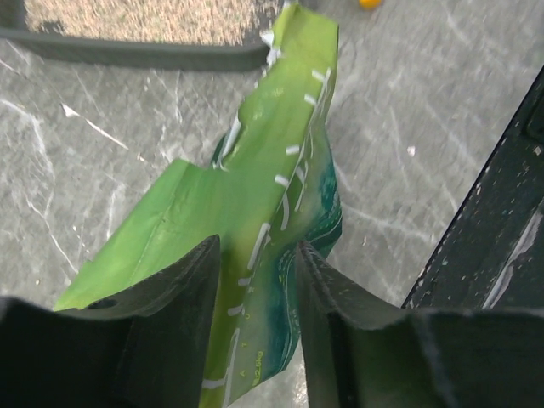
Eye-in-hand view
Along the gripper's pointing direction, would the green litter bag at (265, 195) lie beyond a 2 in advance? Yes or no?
No.
